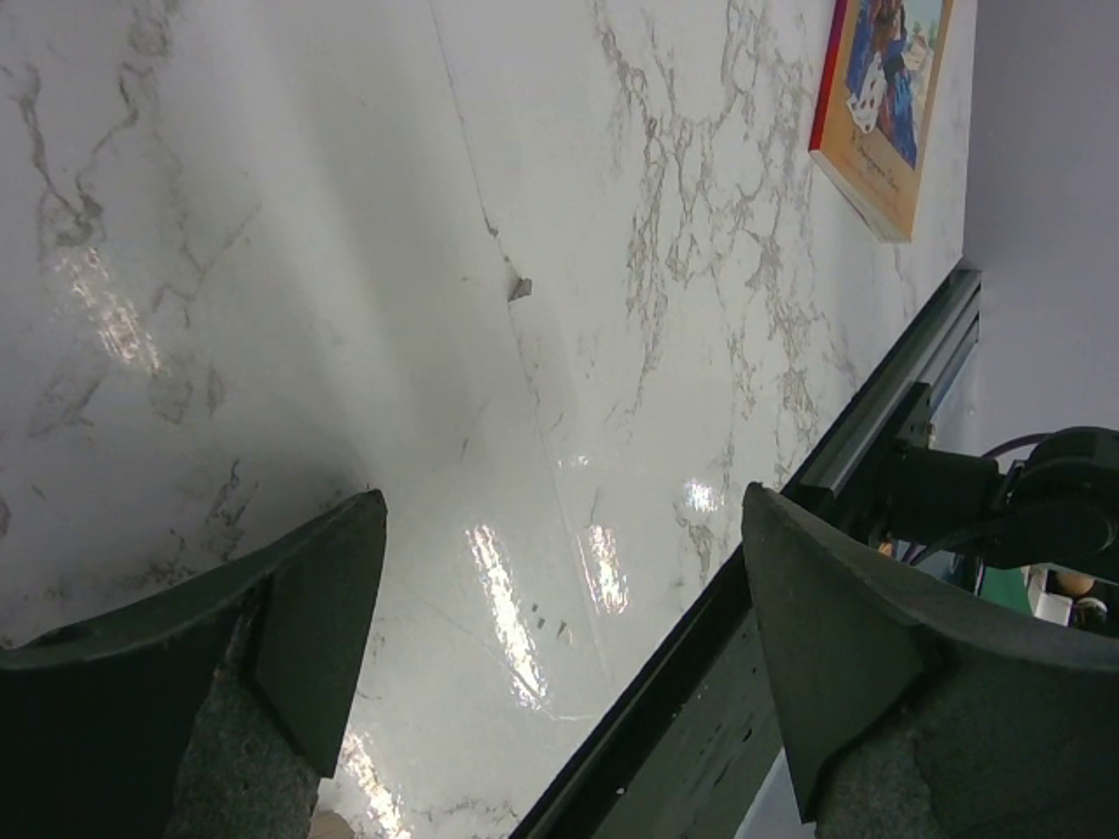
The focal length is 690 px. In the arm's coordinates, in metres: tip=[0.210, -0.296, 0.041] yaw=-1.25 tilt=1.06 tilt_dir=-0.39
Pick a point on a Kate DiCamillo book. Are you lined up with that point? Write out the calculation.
Kate DiCamillo book: at (887, 42)
Spot straight below the gripper: (457, 483)
Error right in the image ≈ 0.271 m
Error up in the image ≈ 0.176 m
Image right, in the arm's axes = (cos(yaw), sin(yaw)) = (cos(-1.25), sin(-1.25)) = (0.315, -0.949)
Image up, in the arm's axes = (-sin(yaw), cos(yaw)) = (0.949, 0.315)
Move = error right × image right + error up × image up = 0.271 × (0.315, -0.949) + 0.176 × (0.949, 0.315) = (0.252, -0.202) m
Goal = tip + move = (0.210, -0.296) + (0.252, -0.202) = (0.462, -0.498) m
Distance to move = √(0.252² + (-0.202)²) = 0.323 m
Lined up (within 0.02 m)? 0.323 ≥ 0.02, so no
